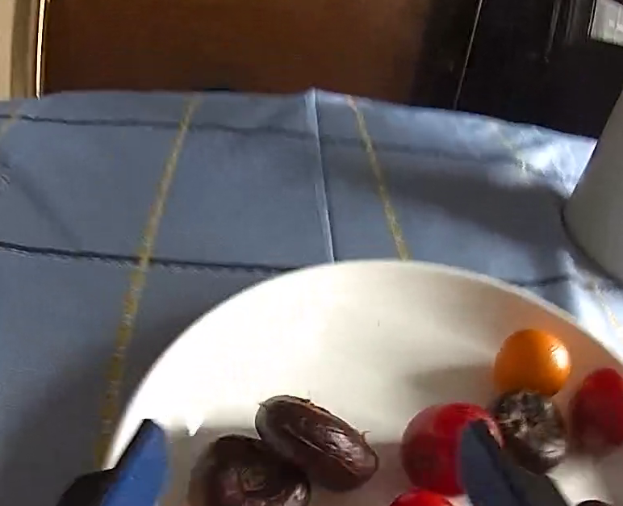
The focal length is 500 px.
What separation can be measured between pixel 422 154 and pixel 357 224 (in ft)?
0.446

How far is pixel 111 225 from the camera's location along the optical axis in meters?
0.288

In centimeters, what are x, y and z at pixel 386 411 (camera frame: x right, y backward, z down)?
(3.3, -21.1, 7.0)

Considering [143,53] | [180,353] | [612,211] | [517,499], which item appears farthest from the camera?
[143,53]

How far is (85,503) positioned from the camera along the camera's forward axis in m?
0.076

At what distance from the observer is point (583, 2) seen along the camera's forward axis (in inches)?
34.41

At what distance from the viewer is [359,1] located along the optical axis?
93.4 centimetres

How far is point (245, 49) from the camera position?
95.5cm

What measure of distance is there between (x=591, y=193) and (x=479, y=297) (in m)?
0.196

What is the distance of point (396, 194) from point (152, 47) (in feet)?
2.518

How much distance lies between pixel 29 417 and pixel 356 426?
0.143 m

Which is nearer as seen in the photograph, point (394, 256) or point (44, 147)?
point (394, 256)

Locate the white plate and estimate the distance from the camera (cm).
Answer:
(240,320), 20.2 cm

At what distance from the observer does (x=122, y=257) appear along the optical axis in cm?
26.9

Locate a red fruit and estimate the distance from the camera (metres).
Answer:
(437, 445), 0.165 metres

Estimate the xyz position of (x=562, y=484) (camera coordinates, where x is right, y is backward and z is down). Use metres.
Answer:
(0.116, -0.189, 0.104)

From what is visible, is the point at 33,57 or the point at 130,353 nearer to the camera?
the point at 130,353

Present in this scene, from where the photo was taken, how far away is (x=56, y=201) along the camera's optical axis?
29.8cm

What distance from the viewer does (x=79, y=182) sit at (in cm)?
31.7
